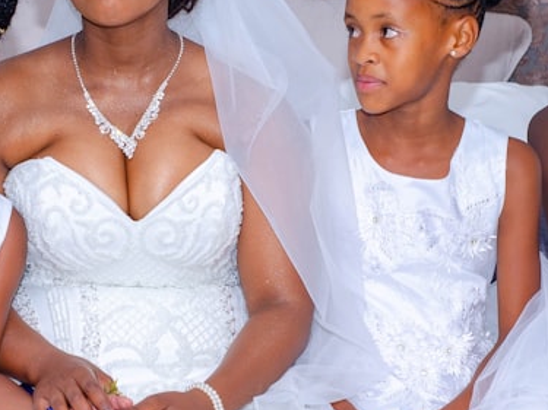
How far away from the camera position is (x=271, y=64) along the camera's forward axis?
2.33 meters

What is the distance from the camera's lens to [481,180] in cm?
230

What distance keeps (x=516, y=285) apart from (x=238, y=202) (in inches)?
18.0

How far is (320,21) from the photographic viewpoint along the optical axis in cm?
343

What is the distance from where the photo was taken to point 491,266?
2.33m

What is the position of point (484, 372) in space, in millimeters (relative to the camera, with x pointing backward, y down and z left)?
(-2118, 249, -312)

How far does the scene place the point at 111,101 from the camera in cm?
229

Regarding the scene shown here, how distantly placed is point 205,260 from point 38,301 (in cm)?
28

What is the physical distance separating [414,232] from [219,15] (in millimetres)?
485

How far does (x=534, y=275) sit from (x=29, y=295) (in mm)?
809

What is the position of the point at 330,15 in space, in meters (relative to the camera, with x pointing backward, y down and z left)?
(-3.45, -0.46, -0.14)

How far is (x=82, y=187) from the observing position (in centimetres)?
222

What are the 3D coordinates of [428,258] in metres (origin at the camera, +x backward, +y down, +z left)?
(-2.28, 0.09, -0.25)

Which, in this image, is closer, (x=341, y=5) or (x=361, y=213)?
(x=361, y=213)

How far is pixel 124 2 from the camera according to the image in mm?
2176

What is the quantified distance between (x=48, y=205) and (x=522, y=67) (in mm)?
1949

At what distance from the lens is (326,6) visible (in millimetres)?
3479

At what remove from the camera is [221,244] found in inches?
88.9

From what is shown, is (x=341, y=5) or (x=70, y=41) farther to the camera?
(x=341, y=5)

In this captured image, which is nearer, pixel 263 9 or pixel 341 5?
pixel 263 9

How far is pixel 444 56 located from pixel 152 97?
0.48 m
